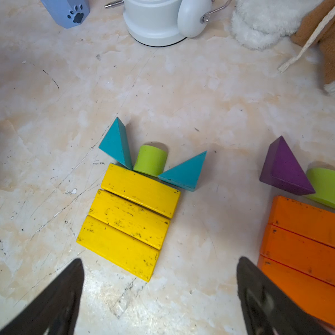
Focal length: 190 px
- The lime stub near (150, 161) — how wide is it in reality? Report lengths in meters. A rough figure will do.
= 0.03
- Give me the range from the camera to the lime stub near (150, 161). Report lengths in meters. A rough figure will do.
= 0.22
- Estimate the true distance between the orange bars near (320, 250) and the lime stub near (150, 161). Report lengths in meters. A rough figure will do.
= 0.18
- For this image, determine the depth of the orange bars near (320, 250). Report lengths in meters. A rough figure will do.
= 0.17
